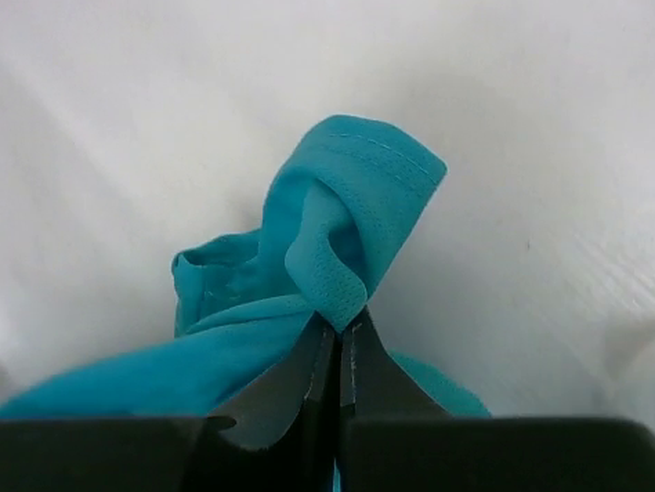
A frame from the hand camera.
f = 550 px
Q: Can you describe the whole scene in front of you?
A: A piece of teal fabric with a stitched hem is bunched up and pinched between the tips of two dark gripper fingers. Part of the cloth spreads out toward the lower left. Behind it is a plain, slightly blurry whitish surface.
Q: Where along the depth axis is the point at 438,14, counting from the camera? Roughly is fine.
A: Approx. 24 cm
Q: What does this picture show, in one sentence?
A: It shows a dark two-fingered gripper pinching a teal piece of cloth over a whitish surface.
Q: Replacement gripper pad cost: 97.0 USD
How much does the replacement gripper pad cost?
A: 97.0 USD
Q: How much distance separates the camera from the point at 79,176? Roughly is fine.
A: Approx. 29 cm
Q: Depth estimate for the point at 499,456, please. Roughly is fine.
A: Approx. 3 cm
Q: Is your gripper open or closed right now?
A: It is closed, with fabric pinched at its tips.
